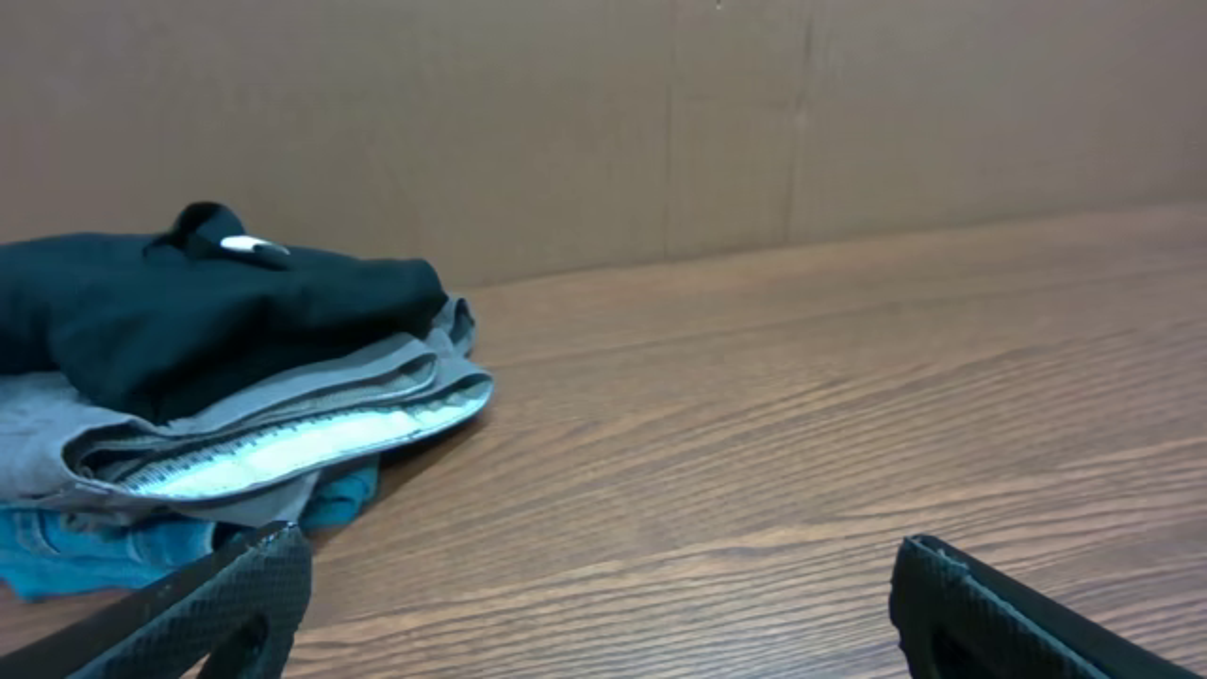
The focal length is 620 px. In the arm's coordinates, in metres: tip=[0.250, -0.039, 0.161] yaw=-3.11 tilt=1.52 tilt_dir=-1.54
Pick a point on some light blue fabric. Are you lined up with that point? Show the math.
Light blue fabric: pixel (61, 559)
Spot straight below the gripper: below the picture
Offset right in the picture ≈ -0.259 m
Offset up in the picture ≈ 0.133 m
Picture right, in the arm's axes = (cos(yaw), sin(yaw)) = (cos(-3.11), sin(-3.11)) = (-1.000, -0.032)
Picture up, in the arm's axes = (-sin(yaw), cos(yaw)) = (0.032, -1.000)
Move = offset right × picture right + offset up × picture up = -0.259 × (-1.000, -0.032) + 0.133 × (0.032, -1.000) = (0.263, -0.125) m
Goal = tip + move = (0.250, -0.039) + (0.263, -0.125) = (0.513, -0.164) m
Length of the move = √(0.263² + (-0.125)²) = 0.291 m
Lined up (within 0.02 m)? 0.291 ≥ 0.02, so no
